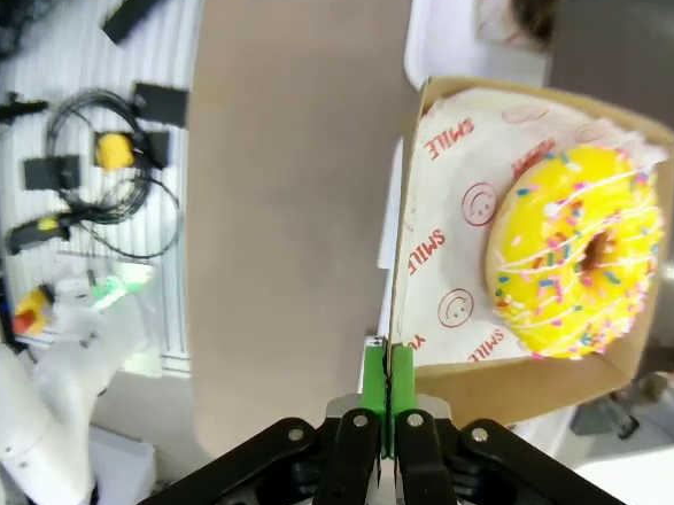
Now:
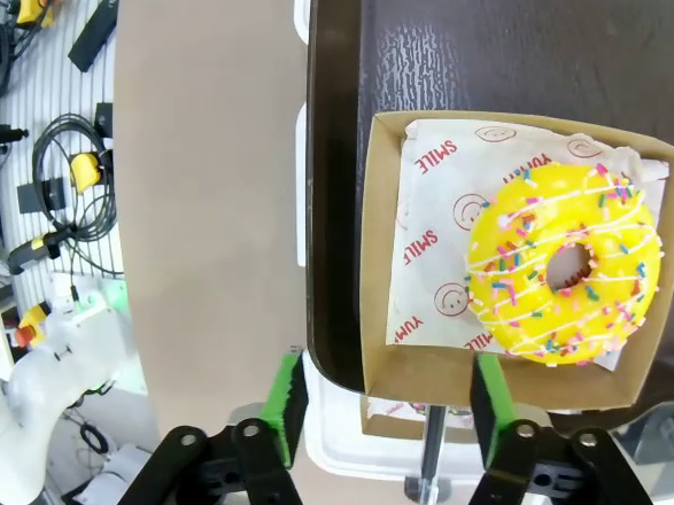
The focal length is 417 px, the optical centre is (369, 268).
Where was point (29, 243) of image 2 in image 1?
[34, 223]
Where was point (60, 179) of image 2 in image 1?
[76, 156]
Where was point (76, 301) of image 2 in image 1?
[93, 285]
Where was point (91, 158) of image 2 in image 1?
[124, 139]
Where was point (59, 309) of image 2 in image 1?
[67, 292]
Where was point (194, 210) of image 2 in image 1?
[276, 210]
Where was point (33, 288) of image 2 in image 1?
[33, 270]
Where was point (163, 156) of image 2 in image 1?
[248, 156]
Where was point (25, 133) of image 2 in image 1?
[45, 105]
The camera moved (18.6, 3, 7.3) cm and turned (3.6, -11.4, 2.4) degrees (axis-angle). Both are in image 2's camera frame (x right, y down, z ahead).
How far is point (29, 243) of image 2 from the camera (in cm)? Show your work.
Match in image 1: (34, 223)
Lens distortion: too large to triangulate
Depth: about 62.7 cm
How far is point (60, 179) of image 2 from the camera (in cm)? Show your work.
Match in image 1: (76, 156)
Lens distortion: too large to triangulate
Depth: about 61.5 cm
